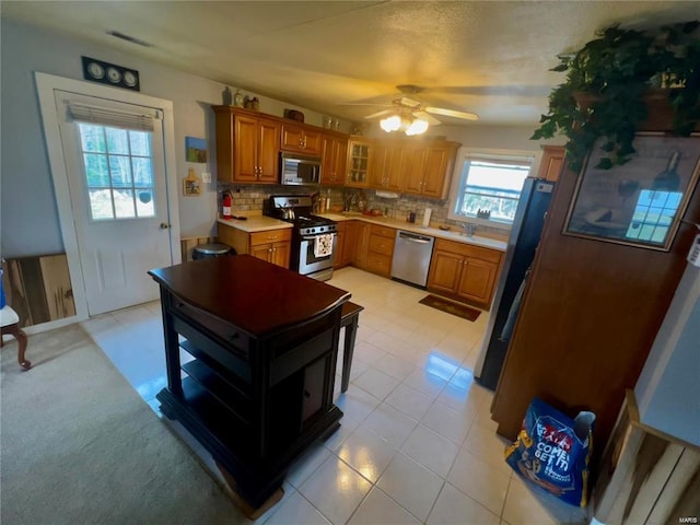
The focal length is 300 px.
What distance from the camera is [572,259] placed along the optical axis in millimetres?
1605

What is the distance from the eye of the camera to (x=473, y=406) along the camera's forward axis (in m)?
2.25

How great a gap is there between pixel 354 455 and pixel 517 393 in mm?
1102

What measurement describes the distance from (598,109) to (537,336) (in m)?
1.21

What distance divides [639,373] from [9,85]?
4433 millimetres

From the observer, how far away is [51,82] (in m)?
2.30

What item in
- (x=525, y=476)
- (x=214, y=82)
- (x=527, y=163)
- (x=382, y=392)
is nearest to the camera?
(x=525, y=476)

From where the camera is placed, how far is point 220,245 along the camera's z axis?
347 cm

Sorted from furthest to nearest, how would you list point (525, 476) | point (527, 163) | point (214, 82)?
point (527, 163), point (214, 82), point (525, 476)

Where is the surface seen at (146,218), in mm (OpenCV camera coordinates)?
(-2107, -458, 3066)

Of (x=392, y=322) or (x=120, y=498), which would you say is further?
(x=392, y=322)

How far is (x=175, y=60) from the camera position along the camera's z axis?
8.75 feet

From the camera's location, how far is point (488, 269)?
3.78m

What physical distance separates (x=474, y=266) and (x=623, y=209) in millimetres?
2473

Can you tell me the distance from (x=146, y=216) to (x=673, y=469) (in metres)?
4.19

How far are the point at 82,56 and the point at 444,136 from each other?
4.09 metres

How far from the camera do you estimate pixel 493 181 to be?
4.22 meters

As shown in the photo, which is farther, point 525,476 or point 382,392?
point 382,392

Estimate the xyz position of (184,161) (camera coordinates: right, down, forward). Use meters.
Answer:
(-1.80, -1.10, 3.23)

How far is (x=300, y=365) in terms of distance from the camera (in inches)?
57.3

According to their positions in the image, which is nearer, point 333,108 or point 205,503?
point 205,503

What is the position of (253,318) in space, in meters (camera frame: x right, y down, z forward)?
(-0.40, 0.23, 1.23)

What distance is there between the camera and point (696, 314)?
3.83 feet
